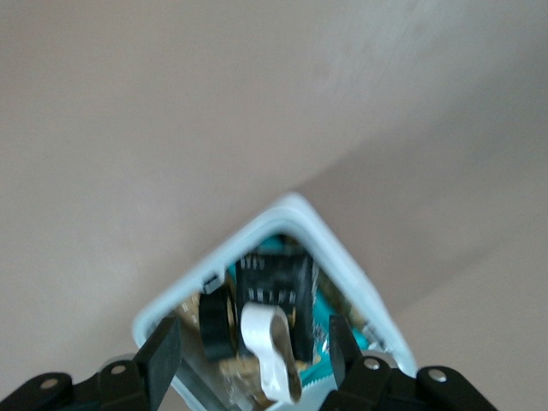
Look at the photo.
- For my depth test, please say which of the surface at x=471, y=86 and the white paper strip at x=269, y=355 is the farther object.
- The surface at x=471, y=86.
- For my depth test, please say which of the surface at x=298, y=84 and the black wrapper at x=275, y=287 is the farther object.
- The surface at x=298, y=84.
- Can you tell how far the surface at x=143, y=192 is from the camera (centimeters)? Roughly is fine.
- About 33 cm.
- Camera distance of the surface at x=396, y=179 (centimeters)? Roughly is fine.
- About 30 cm.
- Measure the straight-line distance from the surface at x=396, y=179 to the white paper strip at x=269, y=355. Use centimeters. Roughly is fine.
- About 20 cm.
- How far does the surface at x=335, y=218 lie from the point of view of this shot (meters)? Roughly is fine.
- About 0.32 m.
